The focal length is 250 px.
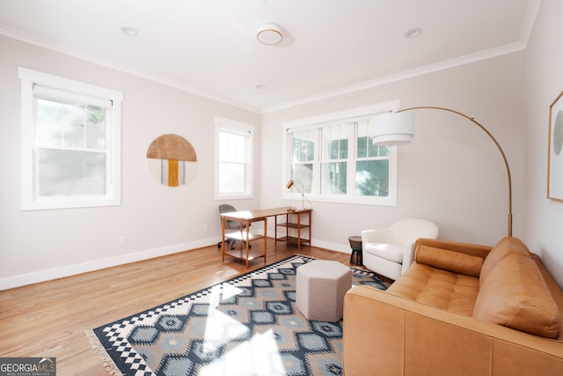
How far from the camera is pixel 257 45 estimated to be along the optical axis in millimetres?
2893

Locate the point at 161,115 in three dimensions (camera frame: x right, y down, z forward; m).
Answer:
(-1.85, -1.11, 3.85)

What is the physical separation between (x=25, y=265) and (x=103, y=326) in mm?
1610

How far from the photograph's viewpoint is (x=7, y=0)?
2.20 meters

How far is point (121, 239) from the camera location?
137 inches

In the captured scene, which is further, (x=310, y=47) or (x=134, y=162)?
(x=134, y=162)

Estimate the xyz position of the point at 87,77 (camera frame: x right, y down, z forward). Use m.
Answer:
(-2.43, -1.38, 3.13)

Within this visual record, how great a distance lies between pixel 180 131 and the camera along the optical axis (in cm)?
409

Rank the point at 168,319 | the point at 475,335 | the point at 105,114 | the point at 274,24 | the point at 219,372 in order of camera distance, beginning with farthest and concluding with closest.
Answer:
1. the point at 105,114
2. the point at 274,24
3. the point at 168,319
4. the point at 219,372
5. the point at 475,335

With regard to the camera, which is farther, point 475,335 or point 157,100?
point 157,100

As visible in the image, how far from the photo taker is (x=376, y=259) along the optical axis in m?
2.95

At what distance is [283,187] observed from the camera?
5086mm

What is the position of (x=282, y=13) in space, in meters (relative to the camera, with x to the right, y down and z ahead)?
(0.01, -1.65, 2.37)

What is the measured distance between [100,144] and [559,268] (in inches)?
183

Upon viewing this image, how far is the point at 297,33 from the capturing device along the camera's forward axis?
2652mm

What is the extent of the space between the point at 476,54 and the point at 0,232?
5.73 meters

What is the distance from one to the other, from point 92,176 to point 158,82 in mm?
1658

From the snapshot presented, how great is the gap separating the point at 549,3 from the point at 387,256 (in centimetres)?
250

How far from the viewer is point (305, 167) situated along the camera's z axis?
4840mm

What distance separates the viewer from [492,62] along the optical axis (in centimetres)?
297

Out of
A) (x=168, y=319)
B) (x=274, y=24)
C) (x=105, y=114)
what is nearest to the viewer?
(x=168, y=319)

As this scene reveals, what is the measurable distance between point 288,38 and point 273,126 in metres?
2.55

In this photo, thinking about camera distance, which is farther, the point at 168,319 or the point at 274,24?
the point at 274,24
